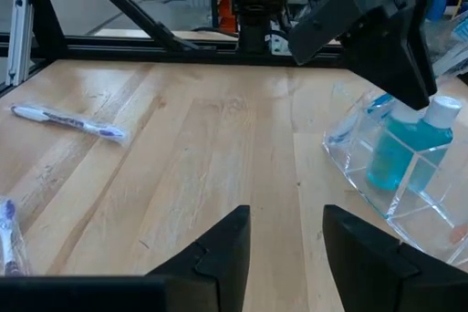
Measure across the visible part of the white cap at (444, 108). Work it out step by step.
Actual size ≈ 2.7 cm
Edge pixels: (435, 127), (450, 96)
Size in pixels = √((450 − 435)² + (127 − 96)²) = 34 px
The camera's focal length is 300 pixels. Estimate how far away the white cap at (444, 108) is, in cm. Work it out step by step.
Distance = focal length × actual size ÷ size in pixels = 300 × 2.7 ÷ 34 = 23.8 cm
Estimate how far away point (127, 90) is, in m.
0.448
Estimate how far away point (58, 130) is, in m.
0.362
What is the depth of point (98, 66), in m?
0.512
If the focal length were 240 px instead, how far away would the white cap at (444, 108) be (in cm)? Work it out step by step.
Distance = focal length × actual size ÷ size in pixels = 240 × 2.7 ÷ 34 = 19.1 cm
